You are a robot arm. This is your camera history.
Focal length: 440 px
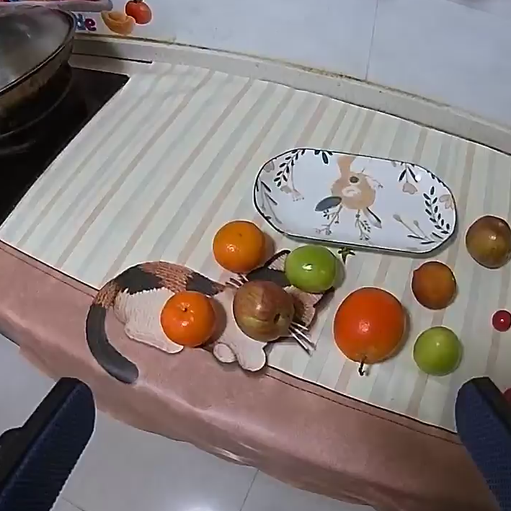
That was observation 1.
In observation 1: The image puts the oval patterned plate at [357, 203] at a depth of 59.6 centimeters.
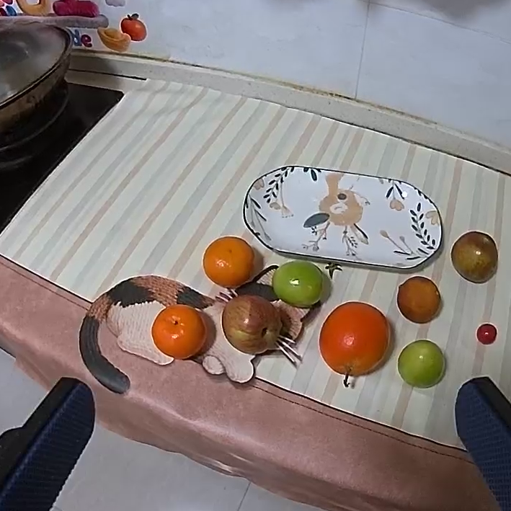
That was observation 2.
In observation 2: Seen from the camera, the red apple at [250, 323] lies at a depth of 46.7 centimeters.
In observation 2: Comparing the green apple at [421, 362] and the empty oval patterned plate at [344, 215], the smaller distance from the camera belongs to the green apple.
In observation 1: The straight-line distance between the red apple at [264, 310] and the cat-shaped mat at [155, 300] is 15.2 centimeters.
